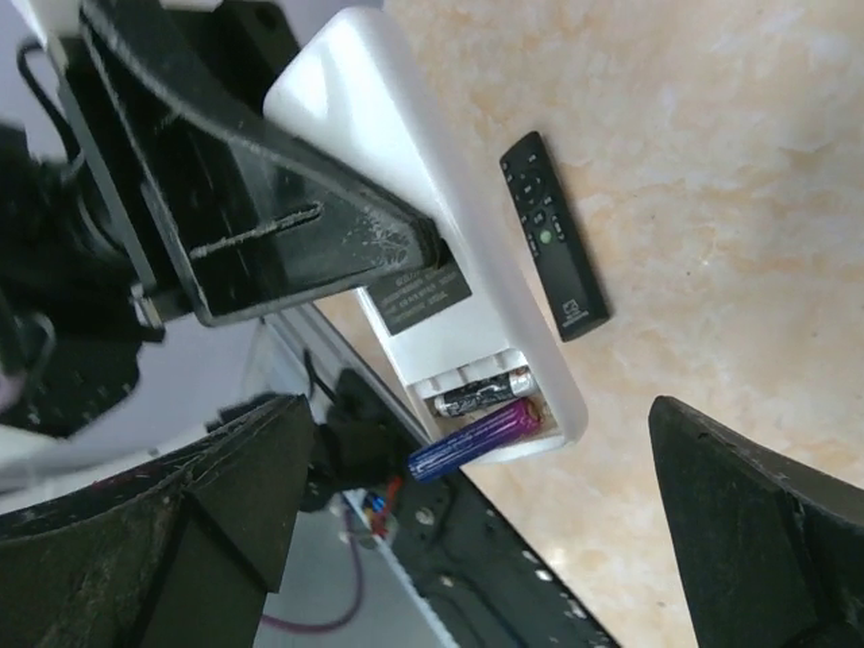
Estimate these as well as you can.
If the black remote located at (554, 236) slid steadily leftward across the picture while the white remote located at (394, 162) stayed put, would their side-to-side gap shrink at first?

yes

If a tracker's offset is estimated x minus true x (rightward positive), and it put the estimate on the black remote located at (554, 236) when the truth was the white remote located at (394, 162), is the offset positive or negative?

positive

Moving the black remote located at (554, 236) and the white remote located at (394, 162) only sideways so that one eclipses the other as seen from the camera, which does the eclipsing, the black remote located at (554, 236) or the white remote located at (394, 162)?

the white remote

